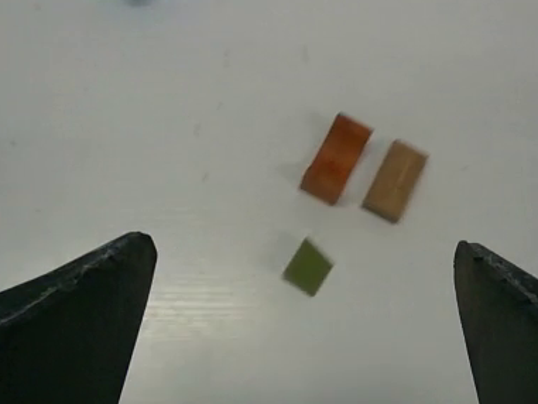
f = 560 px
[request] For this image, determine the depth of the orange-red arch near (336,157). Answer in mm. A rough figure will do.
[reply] 422 mm
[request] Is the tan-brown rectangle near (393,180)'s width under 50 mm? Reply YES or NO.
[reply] YES
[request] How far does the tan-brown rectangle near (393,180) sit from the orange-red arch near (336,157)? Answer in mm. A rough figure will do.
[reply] 46 mm
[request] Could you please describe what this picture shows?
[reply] Three small blocks, one orange-red, one tan-brown and one green, sit on a pale, smooth surface between two dark gripper fingers.
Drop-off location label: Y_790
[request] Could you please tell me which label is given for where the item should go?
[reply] The item should go to the location labelled Y_790.
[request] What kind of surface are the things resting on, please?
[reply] A plain, whitish smooth surface
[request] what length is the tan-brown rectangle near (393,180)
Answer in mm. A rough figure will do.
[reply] 61 mm
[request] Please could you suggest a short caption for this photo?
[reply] Small coloured blocks below a gripper
